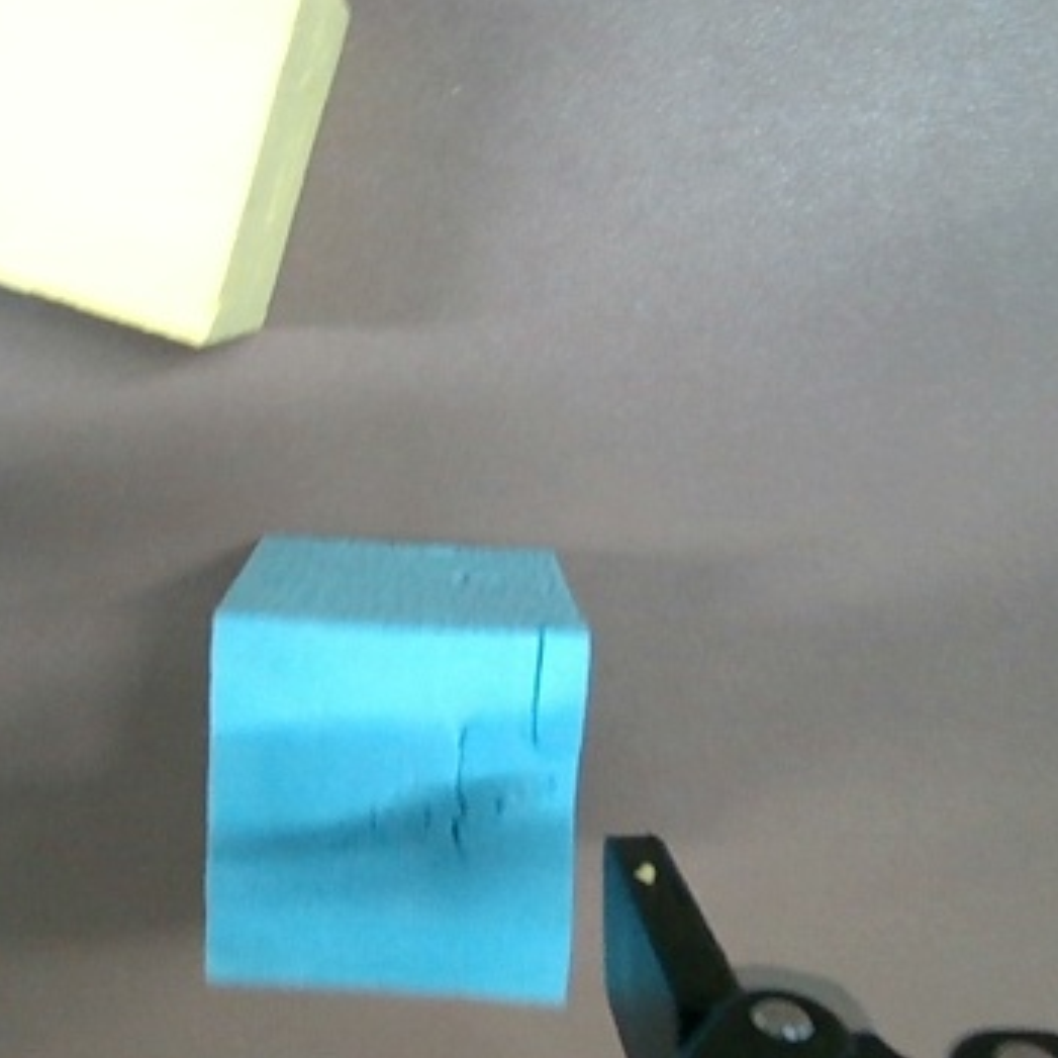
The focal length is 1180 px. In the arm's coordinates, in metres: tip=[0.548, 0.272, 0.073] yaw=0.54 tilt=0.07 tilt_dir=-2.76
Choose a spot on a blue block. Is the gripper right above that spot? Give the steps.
Blue block: pixel (398, 765)
Spot straight below the gripper: (308, 800)
Offset right in the image ≈ 0.014 m
Offset up in the image ≈ 0.006 m
Image right, in the arm's axes = (cos(yaw), sin(yaw)) = (cos(0.54), sin(0.54)) = (0.858, 0.514)
Image up, in the arm's axes = (-sin(yaw), cos(yaw)) = (-0.514, 0.858)
Move = offset right × image right + offset up × image up = 0.014 × (0.858, 0.514) + 0.006 × (-0.514, 0.858) = (0.009, 0.012) m
Target = tip + move = (0.548, 0.272) + (0.009, 0.012) = (0.557, 0.284) m
Distance to move = √(0.009² + 0.012²) = 0.015 m
Lined up (within 0.02 m)? 0.015 < 0.02, so yes
